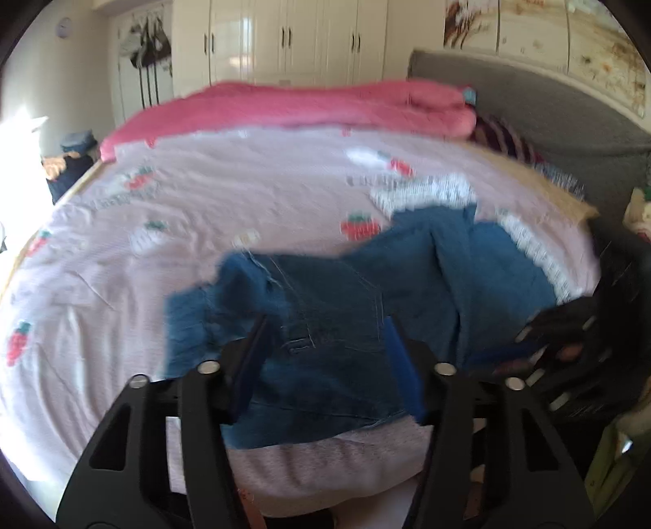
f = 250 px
The range from the camera to the spot at pixel (396,427) is sixteen centimetres.
The spot at pixel (388,58) is at a depth of two hundred twenty-five centimetres.
From the spot at pixel (422,215) to the spot at pixel (388,58) it is three hundred fourteen centimetres.
Looking at the spot at pixel (422,215) and the spot at pixel (220,421), the camera sits closer to the spot at pixel (220,421).
Between the spot at pixel (351,141) and the spot at pixel (339,233), the one lying at greater depth is the spot at pixel (351,141).
From the lens, the spot at pixel (202,138) is about fifty-nine centimetres away.
